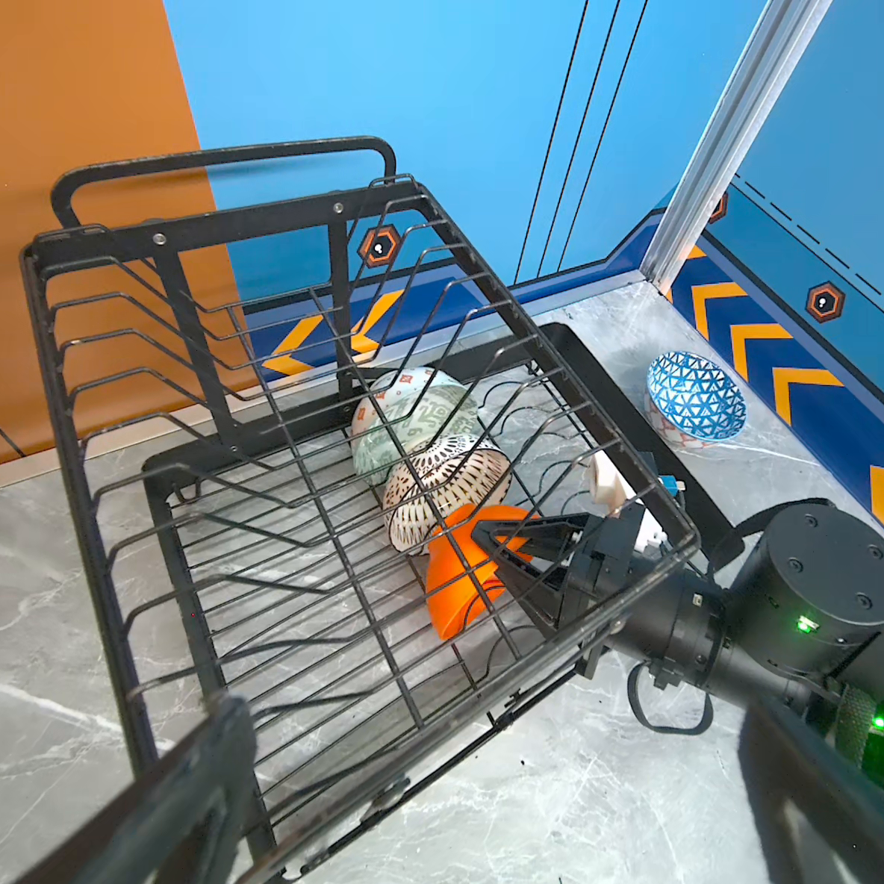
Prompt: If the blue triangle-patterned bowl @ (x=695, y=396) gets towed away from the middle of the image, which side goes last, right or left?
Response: left

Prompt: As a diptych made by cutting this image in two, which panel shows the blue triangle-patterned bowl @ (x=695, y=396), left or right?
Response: right

